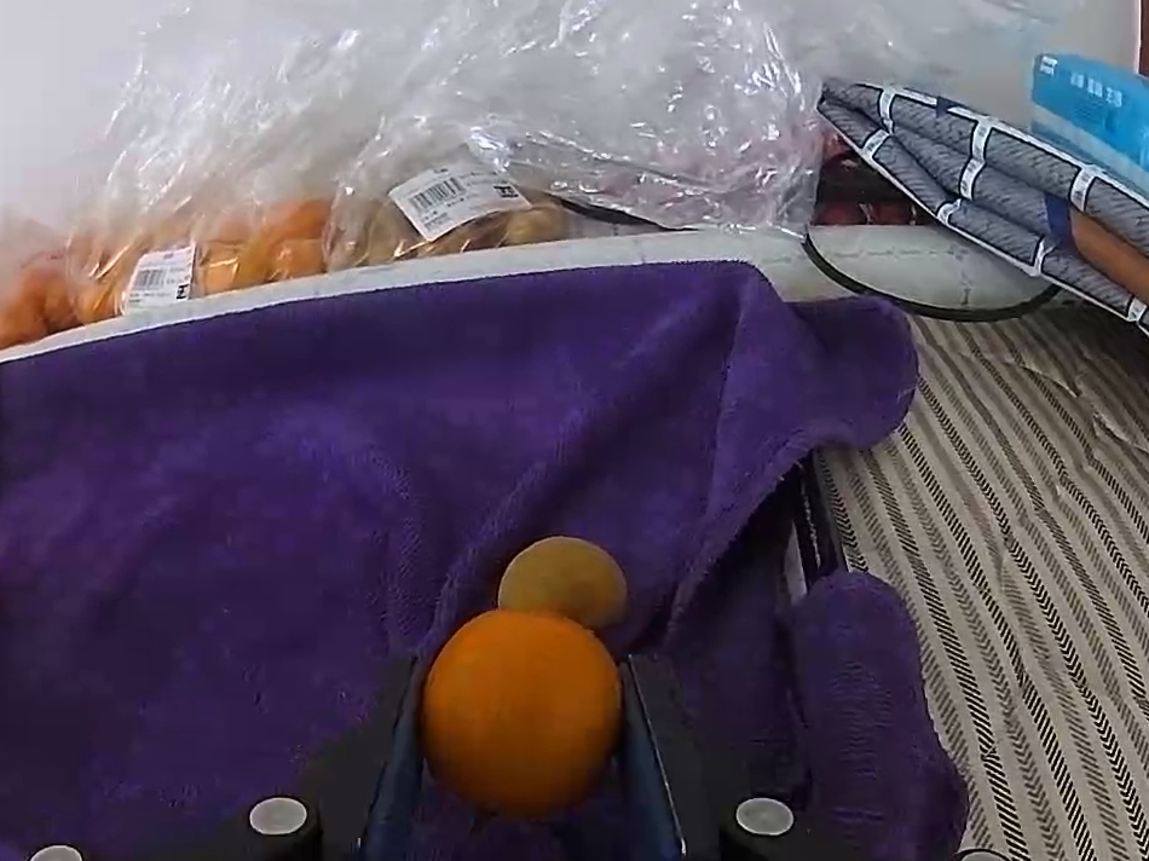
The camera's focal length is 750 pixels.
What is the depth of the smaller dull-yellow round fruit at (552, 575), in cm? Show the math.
Physical size: about 2.6 cm
Edges: (508, 565), (627, 593)
Size in pixels = sqrt((627 - 508)^2 + (593 - 565)^2) = 122 px
Distance from the camera = focal length * physical size / size in pixels = 750 * 2.6 / 122 = 16.0 cm
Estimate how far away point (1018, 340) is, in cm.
23.1
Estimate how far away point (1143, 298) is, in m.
0.17
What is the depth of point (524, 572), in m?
0.16
